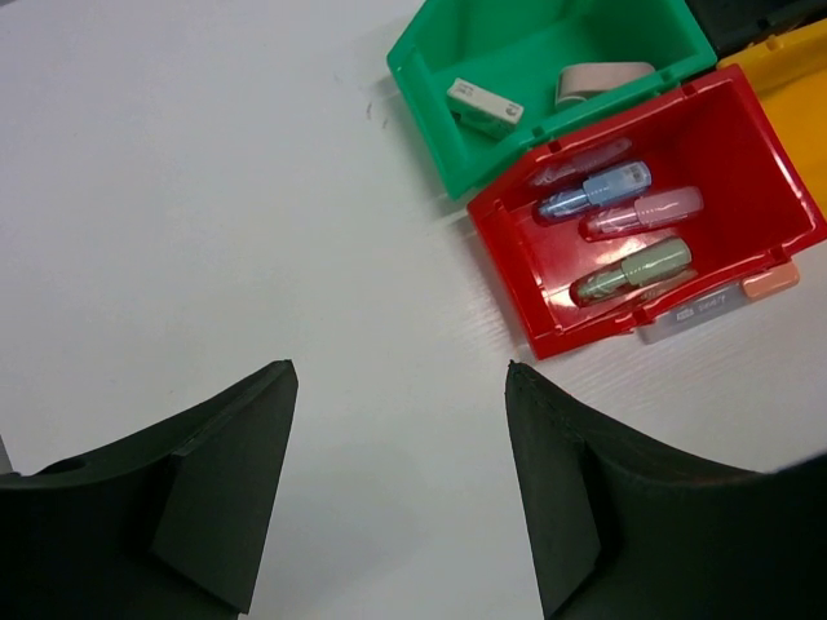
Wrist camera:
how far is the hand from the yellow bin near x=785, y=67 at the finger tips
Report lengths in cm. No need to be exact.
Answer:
38 cm
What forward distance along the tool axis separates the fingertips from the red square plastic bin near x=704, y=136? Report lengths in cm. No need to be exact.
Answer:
23 cm
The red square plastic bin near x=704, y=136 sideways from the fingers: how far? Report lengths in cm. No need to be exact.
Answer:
right: 20 cm
